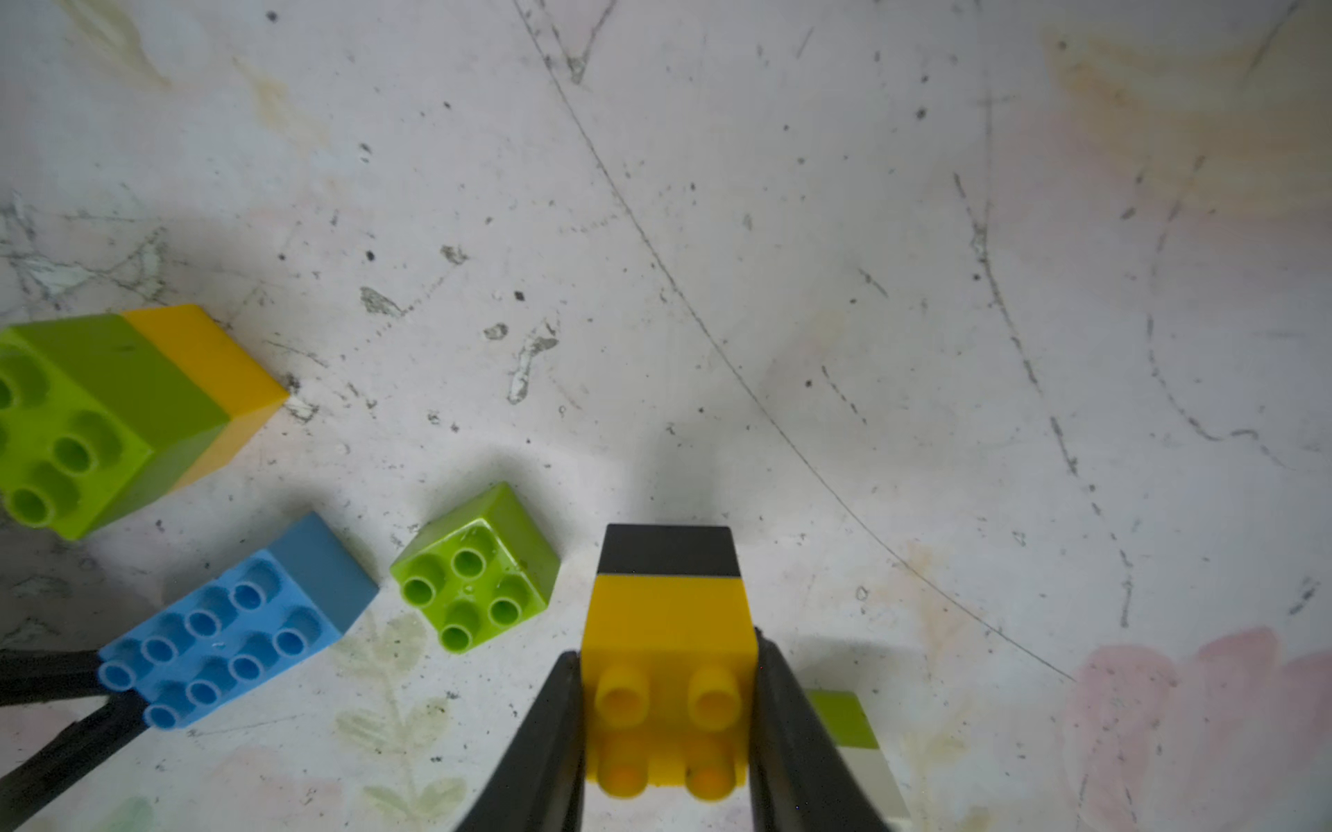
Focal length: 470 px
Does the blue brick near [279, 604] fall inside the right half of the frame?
no
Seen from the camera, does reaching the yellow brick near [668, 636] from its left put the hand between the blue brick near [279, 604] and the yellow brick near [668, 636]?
yes
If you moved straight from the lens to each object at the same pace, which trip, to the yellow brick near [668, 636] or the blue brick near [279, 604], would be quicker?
the yellow brick
